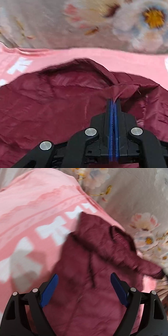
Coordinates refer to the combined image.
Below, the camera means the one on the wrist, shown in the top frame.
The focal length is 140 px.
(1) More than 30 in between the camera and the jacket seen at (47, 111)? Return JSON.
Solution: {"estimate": false}
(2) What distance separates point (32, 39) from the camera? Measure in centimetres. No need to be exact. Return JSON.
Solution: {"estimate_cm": 54}
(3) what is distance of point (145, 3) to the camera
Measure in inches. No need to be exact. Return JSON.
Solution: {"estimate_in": 12}
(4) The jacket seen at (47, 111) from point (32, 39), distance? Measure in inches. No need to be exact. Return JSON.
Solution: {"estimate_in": 13}
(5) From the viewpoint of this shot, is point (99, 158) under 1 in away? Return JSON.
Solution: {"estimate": false}
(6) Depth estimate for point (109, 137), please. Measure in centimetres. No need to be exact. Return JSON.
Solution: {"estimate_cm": 8}
